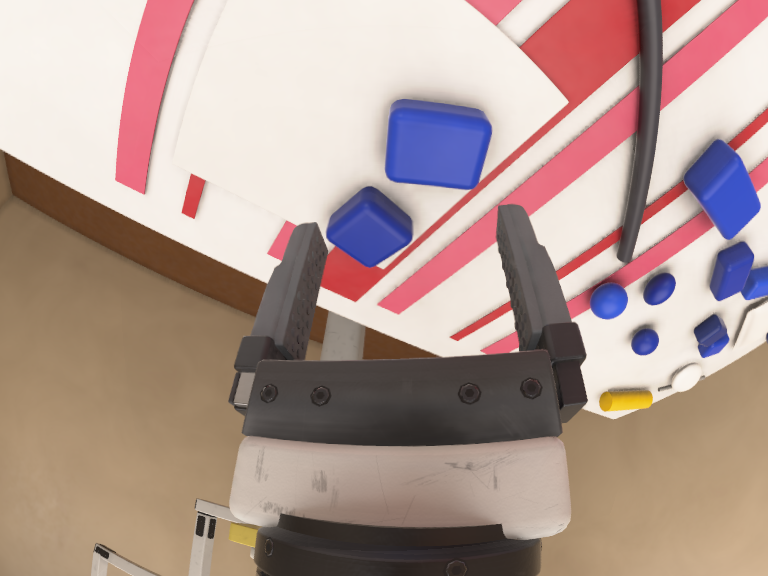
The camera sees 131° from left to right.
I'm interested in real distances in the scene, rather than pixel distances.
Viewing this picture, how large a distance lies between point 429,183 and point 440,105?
0.158ft

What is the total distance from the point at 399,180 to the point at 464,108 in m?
0.059

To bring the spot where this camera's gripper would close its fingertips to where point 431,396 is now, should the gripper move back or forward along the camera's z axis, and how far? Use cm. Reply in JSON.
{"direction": "back", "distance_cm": 6.3}

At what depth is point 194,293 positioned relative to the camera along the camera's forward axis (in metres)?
1.589

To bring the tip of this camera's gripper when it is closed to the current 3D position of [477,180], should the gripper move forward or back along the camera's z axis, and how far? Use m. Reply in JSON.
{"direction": "forward", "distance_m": 0.064}

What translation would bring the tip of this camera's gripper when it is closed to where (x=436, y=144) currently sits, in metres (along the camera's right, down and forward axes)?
(0.020, -0.057, 0.045)

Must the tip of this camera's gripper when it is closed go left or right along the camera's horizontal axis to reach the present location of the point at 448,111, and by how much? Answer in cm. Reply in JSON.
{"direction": "right", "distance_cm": 2.6}

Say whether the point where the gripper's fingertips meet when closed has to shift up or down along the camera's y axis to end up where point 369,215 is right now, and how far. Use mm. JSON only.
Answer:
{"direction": "up", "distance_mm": 24}

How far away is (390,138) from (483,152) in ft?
0.176

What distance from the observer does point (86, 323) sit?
3.726ft

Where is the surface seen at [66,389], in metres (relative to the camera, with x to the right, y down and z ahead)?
(-1.389, 0.444, 0.944)

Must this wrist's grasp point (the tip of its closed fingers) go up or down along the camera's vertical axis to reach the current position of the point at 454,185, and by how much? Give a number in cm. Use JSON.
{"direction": "up", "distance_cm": 3.9}

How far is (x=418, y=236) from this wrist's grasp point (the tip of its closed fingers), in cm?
13.4

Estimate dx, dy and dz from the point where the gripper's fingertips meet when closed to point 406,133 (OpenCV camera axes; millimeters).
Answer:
(3, -61, 41)

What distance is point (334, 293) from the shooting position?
0.332 metres

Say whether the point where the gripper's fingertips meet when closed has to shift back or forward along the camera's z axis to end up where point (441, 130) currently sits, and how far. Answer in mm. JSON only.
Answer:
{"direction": "forward", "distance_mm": 38}

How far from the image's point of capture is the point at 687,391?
3.368ft

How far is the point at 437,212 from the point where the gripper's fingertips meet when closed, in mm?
120

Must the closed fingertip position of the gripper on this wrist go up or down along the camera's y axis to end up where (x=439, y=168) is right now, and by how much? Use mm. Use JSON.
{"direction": "up", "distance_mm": 46}

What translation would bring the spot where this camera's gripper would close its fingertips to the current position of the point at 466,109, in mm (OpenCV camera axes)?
(38, -80, 42)
